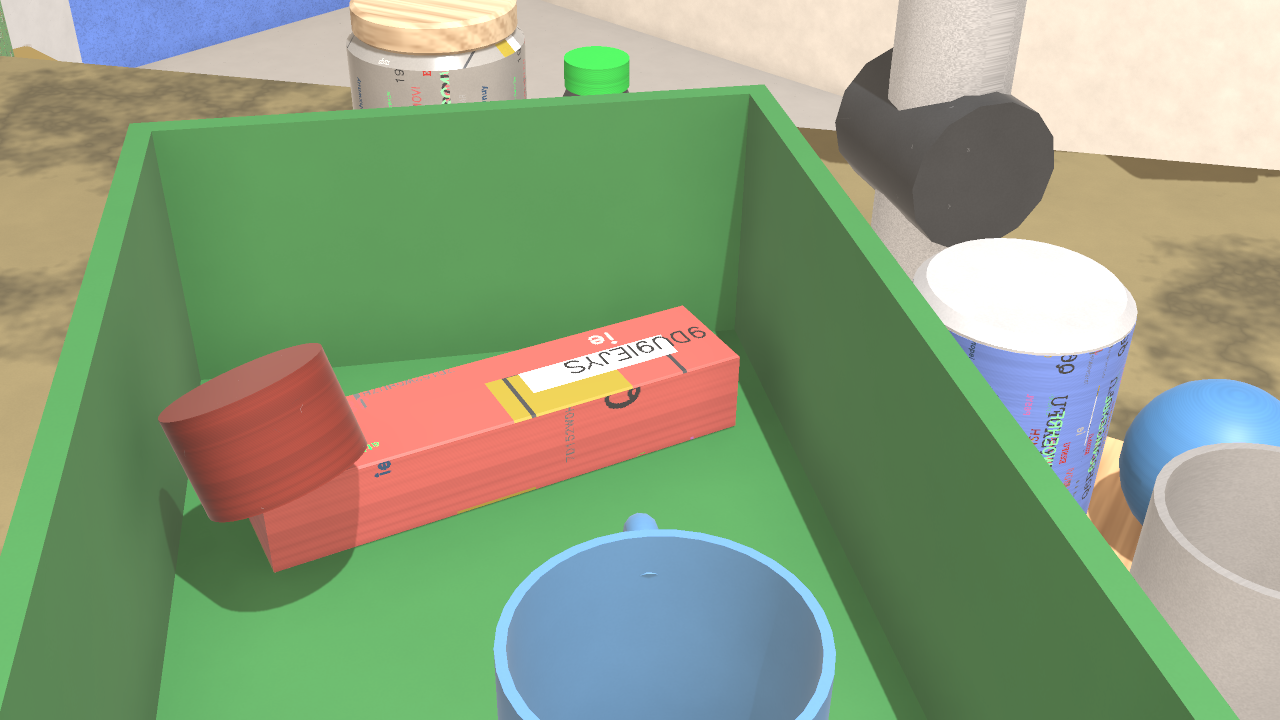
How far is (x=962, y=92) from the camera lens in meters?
0.530

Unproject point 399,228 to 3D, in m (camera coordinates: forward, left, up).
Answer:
(0.562, 0.102, 0.056)

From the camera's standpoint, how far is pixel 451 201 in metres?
0.560

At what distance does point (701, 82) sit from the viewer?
343.6 cm

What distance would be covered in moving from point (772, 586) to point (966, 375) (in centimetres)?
8.5

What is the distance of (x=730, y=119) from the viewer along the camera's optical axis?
0.565m

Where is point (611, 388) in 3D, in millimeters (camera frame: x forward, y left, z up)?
(518, 11, -11)

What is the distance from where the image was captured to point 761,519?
508 mm

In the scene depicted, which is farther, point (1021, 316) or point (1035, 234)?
point (1035, 234)

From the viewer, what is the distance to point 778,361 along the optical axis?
55.6 cm

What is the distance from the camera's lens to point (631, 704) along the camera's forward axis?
0.398 m

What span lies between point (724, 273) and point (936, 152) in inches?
4.74

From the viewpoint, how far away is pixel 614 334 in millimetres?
551

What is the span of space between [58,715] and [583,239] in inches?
12.66

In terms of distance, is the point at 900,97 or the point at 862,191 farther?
the point at 862,191

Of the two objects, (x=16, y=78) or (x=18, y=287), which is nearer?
(x=18, y=287)

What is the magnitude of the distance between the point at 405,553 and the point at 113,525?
0.123 m
